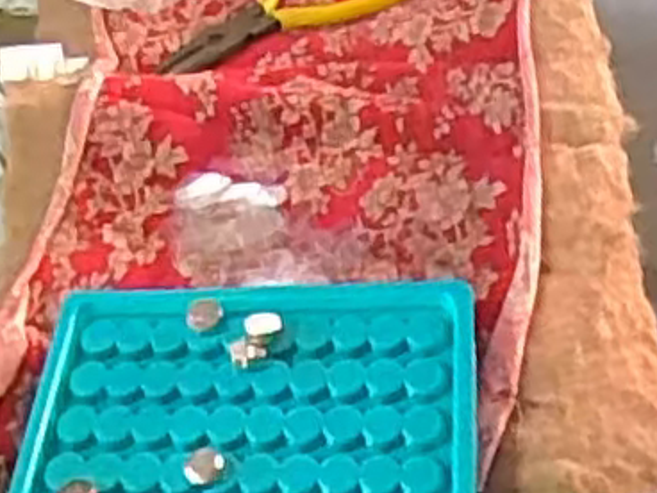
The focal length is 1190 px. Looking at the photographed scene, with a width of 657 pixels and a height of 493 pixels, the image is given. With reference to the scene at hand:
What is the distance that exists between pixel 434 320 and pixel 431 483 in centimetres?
5.3

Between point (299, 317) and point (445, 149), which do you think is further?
point (445, 149)

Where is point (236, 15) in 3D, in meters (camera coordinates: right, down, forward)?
(-0.039, -0.099, 0.503)

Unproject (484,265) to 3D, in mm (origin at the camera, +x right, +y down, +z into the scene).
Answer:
(52, 6, 400)

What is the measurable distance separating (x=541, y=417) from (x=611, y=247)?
0.07m

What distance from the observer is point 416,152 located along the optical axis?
1.437ft

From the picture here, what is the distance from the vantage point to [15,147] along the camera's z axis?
1.447 feet

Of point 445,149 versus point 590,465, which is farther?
point 445,149

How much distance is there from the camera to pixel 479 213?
41.7cm

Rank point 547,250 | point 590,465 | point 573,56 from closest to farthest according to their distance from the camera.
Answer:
point 590,465
point 547,250
point 573,56

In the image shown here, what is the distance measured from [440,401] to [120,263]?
0.439 ft

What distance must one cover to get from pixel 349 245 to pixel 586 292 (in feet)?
0.27

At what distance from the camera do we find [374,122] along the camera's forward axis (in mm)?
448

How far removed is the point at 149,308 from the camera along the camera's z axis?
387mm

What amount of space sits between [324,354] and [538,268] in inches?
3.12

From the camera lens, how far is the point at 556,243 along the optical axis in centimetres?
40.1

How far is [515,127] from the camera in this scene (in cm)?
43.5

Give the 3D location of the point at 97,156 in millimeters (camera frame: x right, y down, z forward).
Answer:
(-86, -34, 440)

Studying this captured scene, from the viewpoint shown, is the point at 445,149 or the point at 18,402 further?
the point at 445,149

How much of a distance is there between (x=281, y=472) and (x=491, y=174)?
141 millimetres

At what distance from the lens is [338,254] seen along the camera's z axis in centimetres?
41.5

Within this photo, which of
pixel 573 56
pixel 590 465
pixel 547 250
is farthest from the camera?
pixel 573 56

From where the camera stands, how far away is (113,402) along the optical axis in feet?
1.21
